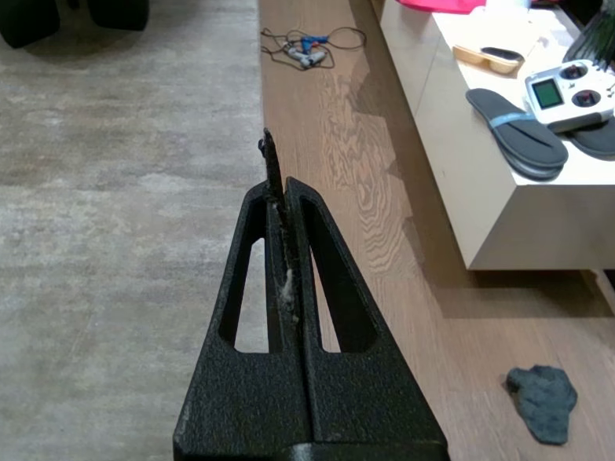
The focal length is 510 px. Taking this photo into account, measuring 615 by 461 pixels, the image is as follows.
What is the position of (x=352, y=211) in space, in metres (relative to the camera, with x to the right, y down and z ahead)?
(0.122, -0.054, 1.502)

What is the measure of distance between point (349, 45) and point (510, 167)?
1.181 m

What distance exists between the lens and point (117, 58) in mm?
1859

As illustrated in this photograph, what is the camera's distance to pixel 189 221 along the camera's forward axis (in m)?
1.407

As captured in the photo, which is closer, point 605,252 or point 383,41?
point 605,252

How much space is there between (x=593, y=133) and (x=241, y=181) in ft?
2.882

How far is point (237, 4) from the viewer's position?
2.182 m

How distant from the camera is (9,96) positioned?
1661 millimetres

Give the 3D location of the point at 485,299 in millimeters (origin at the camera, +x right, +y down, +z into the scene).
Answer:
(440, 174, 1355)

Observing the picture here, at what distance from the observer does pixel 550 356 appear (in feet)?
4.167

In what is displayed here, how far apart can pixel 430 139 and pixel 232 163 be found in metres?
0.582

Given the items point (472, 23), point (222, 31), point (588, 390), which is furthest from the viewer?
point (222, 31)

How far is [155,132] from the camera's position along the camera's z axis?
1.622 meters

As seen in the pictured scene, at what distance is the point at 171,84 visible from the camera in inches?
70.58

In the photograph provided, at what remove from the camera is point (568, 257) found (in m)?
1.274

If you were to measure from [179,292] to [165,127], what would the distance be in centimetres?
64.7

